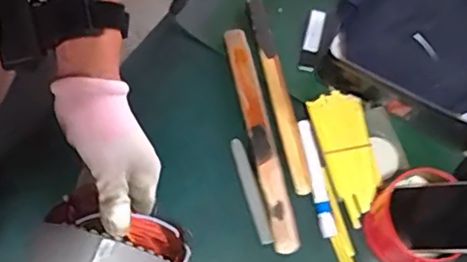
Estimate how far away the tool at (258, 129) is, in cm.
65.5
